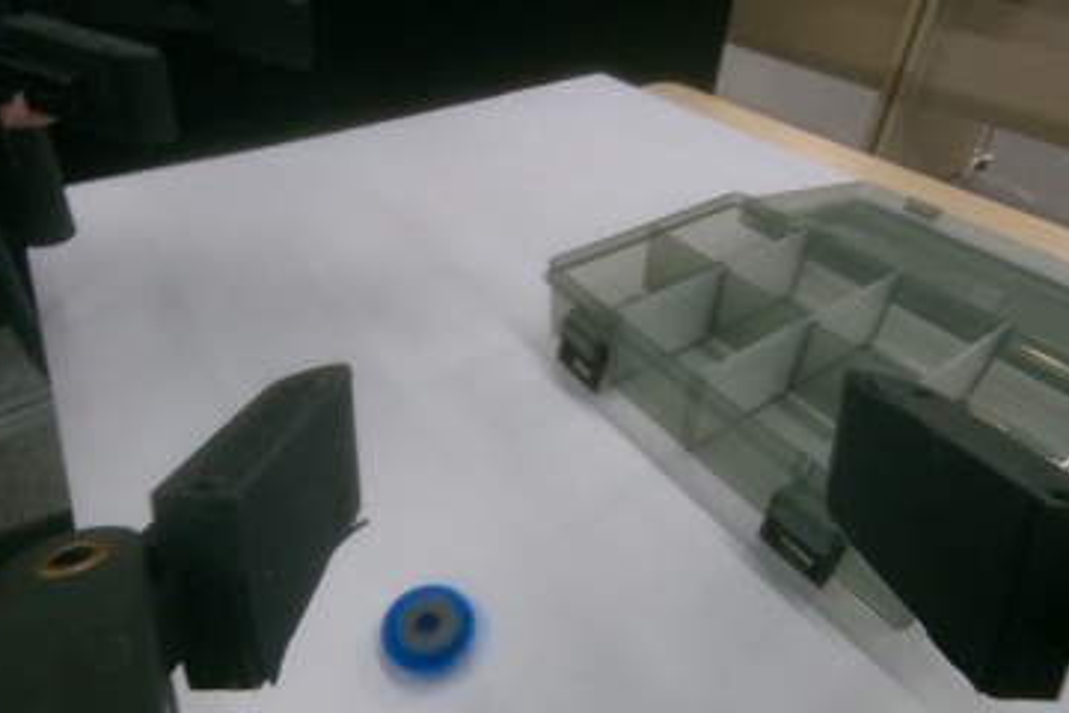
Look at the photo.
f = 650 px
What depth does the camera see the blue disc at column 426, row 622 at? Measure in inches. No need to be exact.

8

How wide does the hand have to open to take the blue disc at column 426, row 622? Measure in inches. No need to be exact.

1

